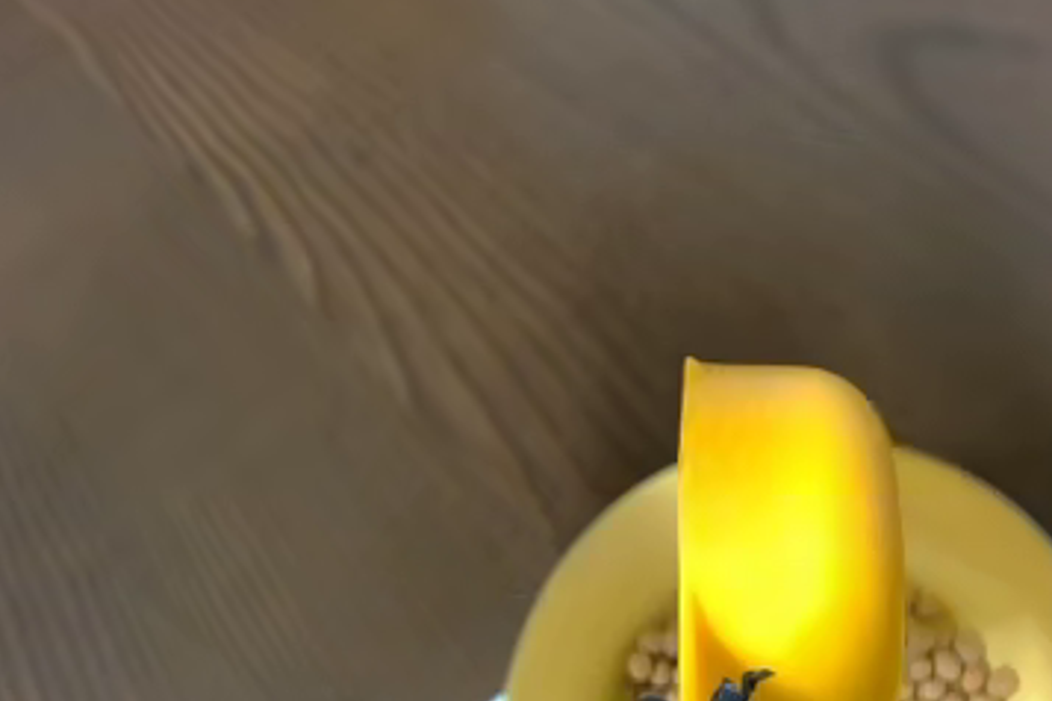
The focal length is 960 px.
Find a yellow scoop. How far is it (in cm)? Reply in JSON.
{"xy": [791, 608], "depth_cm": 11.9}
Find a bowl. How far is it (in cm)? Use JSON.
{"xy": [988, 564], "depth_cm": 20.3}
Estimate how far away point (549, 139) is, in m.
0.414
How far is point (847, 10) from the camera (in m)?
0.418
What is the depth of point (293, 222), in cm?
42.1
